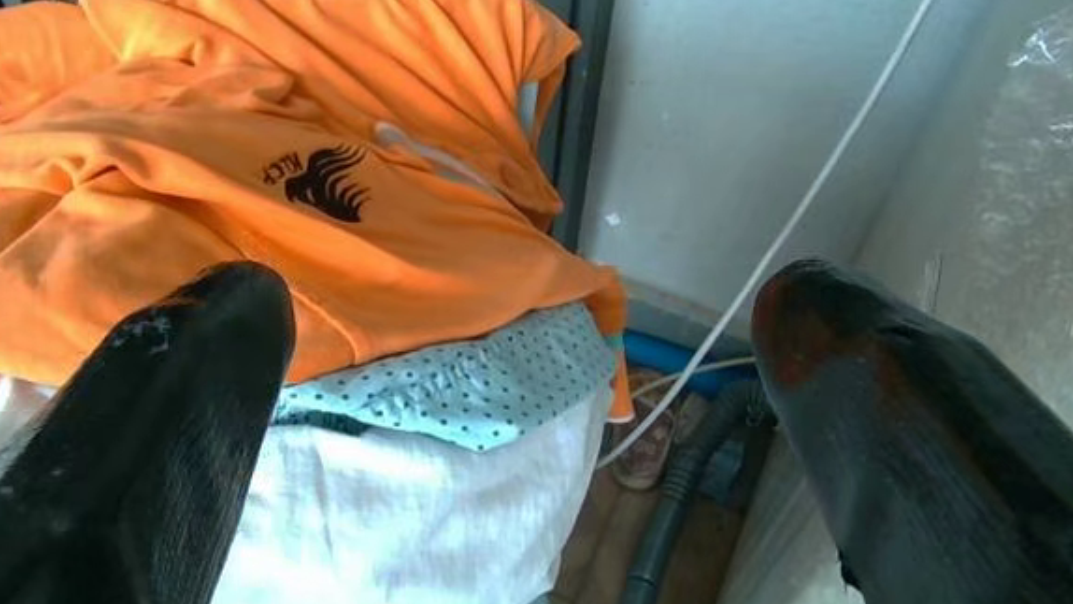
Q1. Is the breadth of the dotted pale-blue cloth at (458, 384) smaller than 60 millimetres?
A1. yes

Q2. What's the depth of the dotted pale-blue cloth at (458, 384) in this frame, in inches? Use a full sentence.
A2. From the viewpoint of this photo, the dotted pale-blue cloth at (458, 384) is 8.8 inches away.

